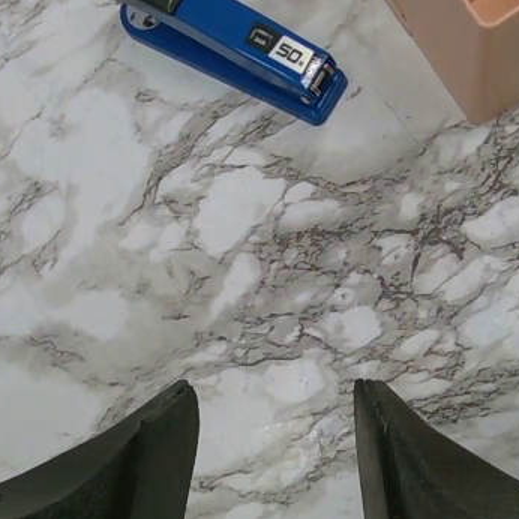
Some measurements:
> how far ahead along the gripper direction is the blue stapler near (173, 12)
Around 23 centimetres
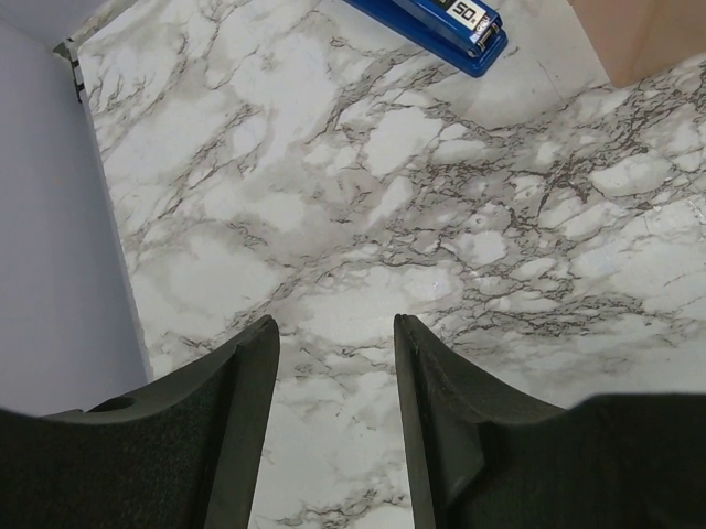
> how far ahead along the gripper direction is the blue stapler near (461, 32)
Around 19 centimetres
